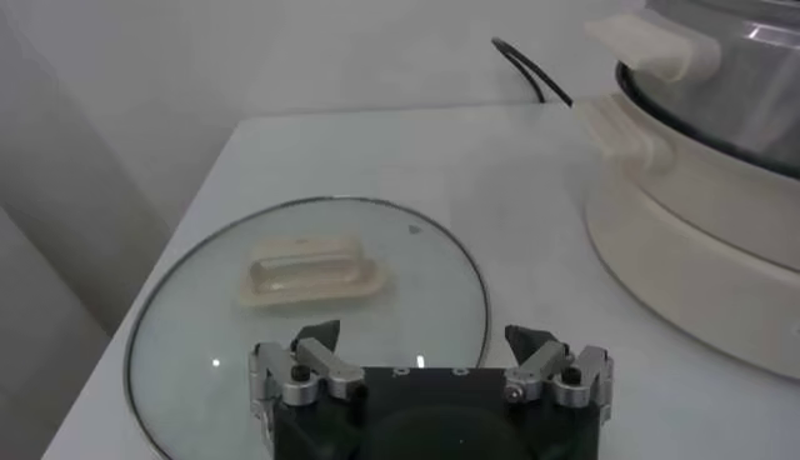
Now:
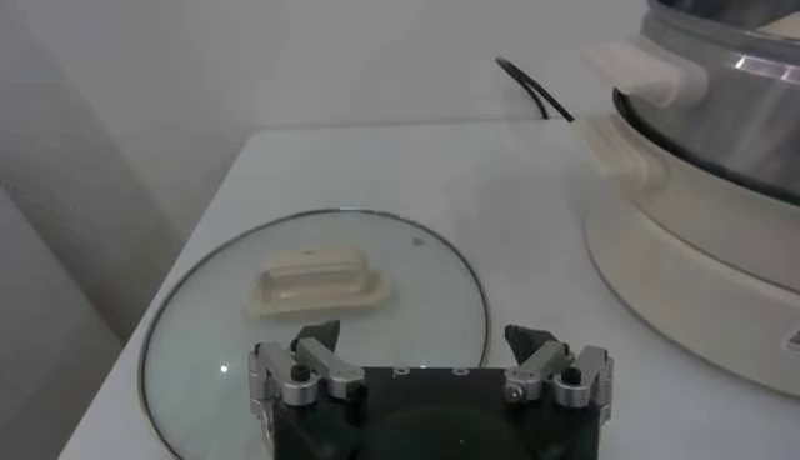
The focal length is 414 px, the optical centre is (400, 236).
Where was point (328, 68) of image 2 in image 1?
[318, 51]
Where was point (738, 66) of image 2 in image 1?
[751, 37]
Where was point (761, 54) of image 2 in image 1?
[779, 23]
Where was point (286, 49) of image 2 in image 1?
[274, 32]
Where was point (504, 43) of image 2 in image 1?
[503, 23]
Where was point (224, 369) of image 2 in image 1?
[216, 363]
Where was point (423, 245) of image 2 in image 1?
[419, 233]
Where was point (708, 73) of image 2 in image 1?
[720, 45]
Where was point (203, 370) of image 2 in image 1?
[193, 365]
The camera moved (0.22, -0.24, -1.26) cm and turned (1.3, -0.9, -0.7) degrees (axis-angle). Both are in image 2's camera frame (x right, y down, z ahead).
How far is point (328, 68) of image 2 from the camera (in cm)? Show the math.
Match in image 1: (318, 51)
Lens distortion: small
Corrected for the turn = (318, 51) rotated by (-1.3, 0.9, 0.7) degrees = (328, 62)
Parallax in y = 62 − 68 = -6 px, too small to triangulate
Depth by eye ≈ 56.5 cm
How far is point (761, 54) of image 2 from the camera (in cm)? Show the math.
Match in image 1: (779, 23)
Lens distortion: small
Corrected for the turn = (779, 23) rotated by (-1.3, 0.9, 0.7) degrees = (789, 36)
Parallax in x = 789 − 761 = 28 px
Pixels from centre = 789 − 400 = 389 px
Depth = (focal length × move right − pixels from centre × move ahead) ÷ parallax = (414 × 0.22 − 389 × (-1.26)) ÷ 28 = (91.08 − (-490.14)) ÷ 28 = 581.22 ÷ 28 = 20.8 cm
